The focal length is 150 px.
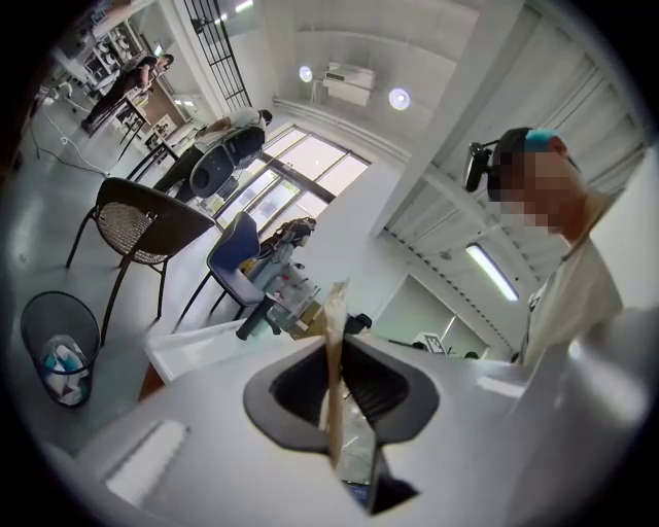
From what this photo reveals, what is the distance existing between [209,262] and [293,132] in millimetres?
5832

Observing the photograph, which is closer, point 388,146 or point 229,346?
point 229,346

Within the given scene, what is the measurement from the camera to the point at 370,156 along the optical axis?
386.0 centimetres

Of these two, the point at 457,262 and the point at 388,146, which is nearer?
the point at 457,262

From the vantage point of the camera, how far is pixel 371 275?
317.9 cm

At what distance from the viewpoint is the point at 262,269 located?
7.339 ft

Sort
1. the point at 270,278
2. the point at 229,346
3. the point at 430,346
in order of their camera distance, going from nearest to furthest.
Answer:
the point at 430,346
the point at 229,346
the point at 270,278

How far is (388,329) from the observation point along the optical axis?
2988 millimetres

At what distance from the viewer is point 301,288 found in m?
2.589

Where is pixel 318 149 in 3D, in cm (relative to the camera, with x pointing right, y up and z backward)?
(-44.4, 342.5, -419.5)

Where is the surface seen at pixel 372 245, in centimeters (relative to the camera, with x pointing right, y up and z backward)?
(84.6, 33.2, -330.2)

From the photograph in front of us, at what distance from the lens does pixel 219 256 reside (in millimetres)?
847

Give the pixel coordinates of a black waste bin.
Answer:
(59, 348)

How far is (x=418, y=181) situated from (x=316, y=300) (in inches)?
104.06

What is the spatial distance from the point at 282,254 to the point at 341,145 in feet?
13.397

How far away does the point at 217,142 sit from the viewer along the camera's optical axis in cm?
79.7

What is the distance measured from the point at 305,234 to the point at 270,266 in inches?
28.29

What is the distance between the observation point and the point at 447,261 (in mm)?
2623
